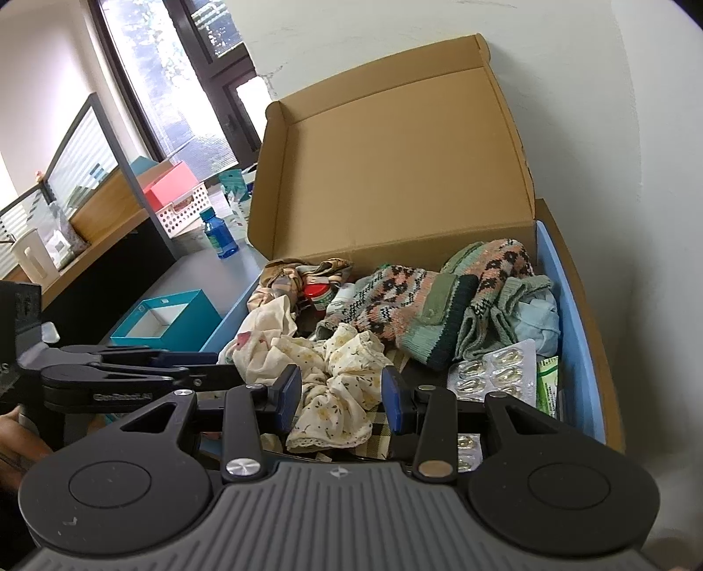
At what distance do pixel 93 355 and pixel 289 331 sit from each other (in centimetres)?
18.1

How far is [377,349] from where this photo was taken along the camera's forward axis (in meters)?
0.234

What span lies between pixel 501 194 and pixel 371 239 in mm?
151

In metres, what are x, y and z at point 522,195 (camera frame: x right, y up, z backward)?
(0.180, 0.103, -0.289)

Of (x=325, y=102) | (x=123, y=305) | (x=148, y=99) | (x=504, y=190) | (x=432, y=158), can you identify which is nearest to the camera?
(x=504, y=190)

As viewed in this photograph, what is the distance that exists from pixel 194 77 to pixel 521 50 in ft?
5.635

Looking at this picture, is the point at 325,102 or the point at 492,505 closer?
the point at 492,505

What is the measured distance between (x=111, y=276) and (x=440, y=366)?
0.741m

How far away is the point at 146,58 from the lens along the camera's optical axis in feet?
4.328

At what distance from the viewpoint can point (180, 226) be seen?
78.1 cm

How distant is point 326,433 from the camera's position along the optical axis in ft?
0.635

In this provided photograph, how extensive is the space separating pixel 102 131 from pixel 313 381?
2.588ft

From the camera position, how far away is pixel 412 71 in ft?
1.213

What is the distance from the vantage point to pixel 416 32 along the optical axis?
1.101 feet

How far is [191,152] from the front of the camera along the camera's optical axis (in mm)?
1675

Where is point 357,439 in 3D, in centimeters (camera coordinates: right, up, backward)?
(0.7, -9.1, -19.5)

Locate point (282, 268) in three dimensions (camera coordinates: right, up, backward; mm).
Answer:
(-74, 33, -374)

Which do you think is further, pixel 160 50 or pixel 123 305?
pixel 160 50

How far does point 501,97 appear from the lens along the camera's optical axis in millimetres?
282

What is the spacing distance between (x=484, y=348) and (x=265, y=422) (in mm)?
177

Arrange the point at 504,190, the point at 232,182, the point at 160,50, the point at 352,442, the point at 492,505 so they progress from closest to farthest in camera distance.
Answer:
the point at 492,505 < the point at 352,442 < the point at 504,190 < the point at 232,182 < the point at 160,50

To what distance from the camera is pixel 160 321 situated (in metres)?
0.449

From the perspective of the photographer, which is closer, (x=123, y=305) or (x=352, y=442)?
(x=352, y=442)
